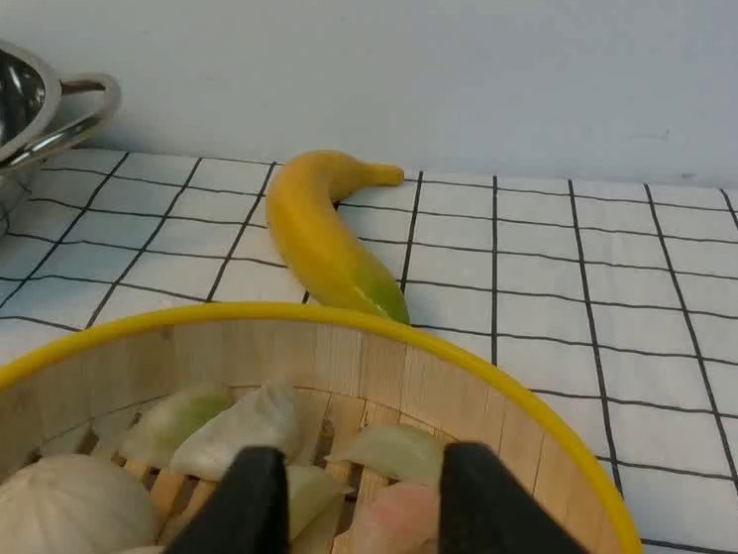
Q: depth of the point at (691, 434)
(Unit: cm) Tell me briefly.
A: The camera is separated from the point at (691, 434) by 38.9 cm.
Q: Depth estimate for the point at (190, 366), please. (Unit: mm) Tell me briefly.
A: Along the camera's viewing axis, the point at (190, 366) is 350 mm out.
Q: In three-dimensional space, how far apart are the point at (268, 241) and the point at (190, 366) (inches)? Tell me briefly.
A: A string stretched from the point at (268, 241) to the point at (190, 366) would measure 6.6 in.
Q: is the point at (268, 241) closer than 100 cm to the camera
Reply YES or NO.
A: YES
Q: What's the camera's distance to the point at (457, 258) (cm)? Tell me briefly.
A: Looking through the camera, the point at (457, 258) is about 50.3 cm away.
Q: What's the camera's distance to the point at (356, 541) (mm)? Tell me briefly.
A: Relative to the camera, the point at (356, 541) sits at a depth of 291 mm.
